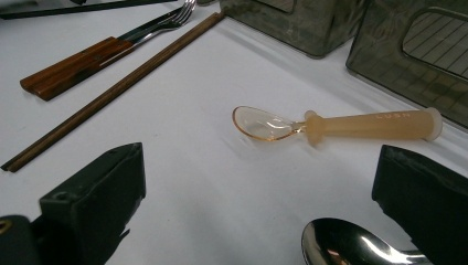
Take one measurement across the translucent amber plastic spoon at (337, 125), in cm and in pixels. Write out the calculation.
Physical span ≈ 12.9 cm
Edges: (235, 124), (440, 127)
Span in the image = √((440 - 235)² + (127 - 124)²) = 205 px
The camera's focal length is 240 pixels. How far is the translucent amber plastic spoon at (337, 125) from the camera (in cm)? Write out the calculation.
Distance from the camera = focal length · physical span / span in the image = 240 · 12.9 / 205 = 15.1 cm
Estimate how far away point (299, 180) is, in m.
0.14
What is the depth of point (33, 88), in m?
0.21
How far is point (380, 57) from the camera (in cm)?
17.6
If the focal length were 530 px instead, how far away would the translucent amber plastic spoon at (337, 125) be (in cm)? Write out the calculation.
Distance from the camera = focal length · physical span / span in the image = 530 · 12.9 / 205 = 33.4 cm
